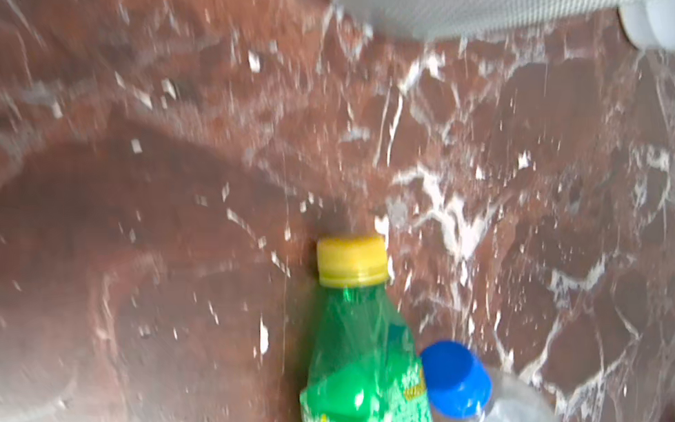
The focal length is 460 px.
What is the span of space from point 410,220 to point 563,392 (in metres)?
0.213

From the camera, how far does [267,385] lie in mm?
210

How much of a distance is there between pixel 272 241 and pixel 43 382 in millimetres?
106

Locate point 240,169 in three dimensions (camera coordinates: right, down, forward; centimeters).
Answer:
(-4.2, -1.6, 19.6)

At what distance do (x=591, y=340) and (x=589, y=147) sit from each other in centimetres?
14.1

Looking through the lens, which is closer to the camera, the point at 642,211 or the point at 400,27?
the point at 400,27

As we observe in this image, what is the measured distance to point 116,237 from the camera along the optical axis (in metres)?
0.158

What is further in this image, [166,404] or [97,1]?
[166,404]

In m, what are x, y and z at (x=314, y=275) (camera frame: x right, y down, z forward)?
(-0.013, 0.029, 0.227)

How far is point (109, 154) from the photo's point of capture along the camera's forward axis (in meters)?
0.155

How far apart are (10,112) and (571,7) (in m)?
0.213

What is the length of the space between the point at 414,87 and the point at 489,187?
0.088 metres

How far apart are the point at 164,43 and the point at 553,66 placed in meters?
0.298

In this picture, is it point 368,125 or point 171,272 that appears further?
point 368,125

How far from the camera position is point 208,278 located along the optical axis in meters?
0.187

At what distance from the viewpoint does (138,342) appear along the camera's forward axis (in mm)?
166

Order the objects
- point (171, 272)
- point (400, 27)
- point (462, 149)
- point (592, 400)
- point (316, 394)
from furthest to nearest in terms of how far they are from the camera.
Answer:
point (592, 400) → point (462, 149) → point (400, 27) → point (316, 394) → point (171, 272)

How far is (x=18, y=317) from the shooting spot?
0.136 meters

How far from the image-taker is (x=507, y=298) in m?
0.344

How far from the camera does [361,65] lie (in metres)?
0.243

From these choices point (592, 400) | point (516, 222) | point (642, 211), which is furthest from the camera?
point (642, 211)

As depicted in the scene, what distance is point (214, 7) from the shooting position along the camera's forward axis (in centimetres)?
18.3

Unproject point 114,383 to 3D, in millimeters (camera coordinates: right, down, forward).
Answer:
(-83, 61, 160)
